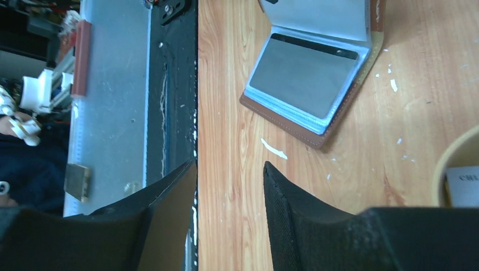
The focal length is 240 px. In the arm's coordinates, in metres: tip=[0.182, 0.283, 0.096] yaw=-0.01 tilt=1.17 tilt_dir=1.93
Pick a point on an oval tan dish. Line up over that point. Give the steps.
Oval tan dish: pixel (461, 153)
Spot straight below the gripper: (292, 168)
Offset right in the image ≈ 0.110 m
Offset up in the image ≈ 0.006 m
Image right, in the arm's axes = (cos(yaw), sin(yaw)) = (cos(-0.01), sin(-0.01)) = (1.000, -0.010)
Image up, in the arm's axes = (-sin(yaw), cos(yaw)) = (0.010, 1.000)
Move = offset right × image right + offset up × image up = 0.110 × (1.000, -0.010) + 0.006 × (0.010, 1.000) = (0.110, 0.005) m
Target = tip + move = (0.182, 0.283) + (0.110, 0.005) = (0.292, 0.288) m
Length of the move = √(0.110² + 0.005²) = 0.110 m
Lined up already (within 0.02 m)? 0.110 ≥ 0.02, so no
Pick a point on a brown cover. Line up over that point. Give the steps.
Brown cover: pixel (314, 139)
Spot straight below the gripper: (292, 168)
Offset right in the image ≈ 0.026 m
Offset up in the image ≈ 0.022 m
Image right, in the arm's axes = (cos(yaw), sin(yaw)) = (cos(-0.01), sin(-0.01)) = (1.000, -0.010)
Image up, in the arm's axes = (-sin(yaw), cos(yaw)) = (0.010, 1.000)
Move = offset right × image right + offset up × image up = 0.026 × (1.000, -0.010) + 0.022 × (0.010, 1.000) = (0.026, 0.022) m
Target = tip + move = (0.182, 0.283) + (0.026, 0.022) = (0.208, 0.305) m
Length of the move = √(0.026² + 0.022²) = 0.034 m
Lined up already (within 0.02 m)? 0.034 ≥ 0.02, so no
